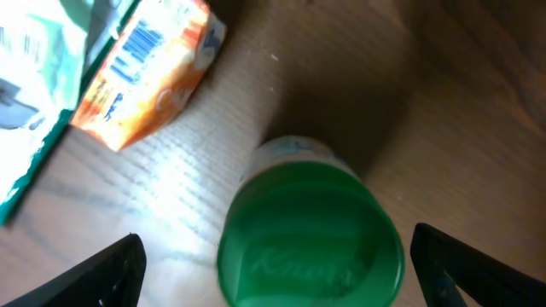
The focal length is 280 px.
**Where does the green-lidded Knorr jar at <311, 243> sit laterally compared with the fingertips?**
right by 1.4 cm

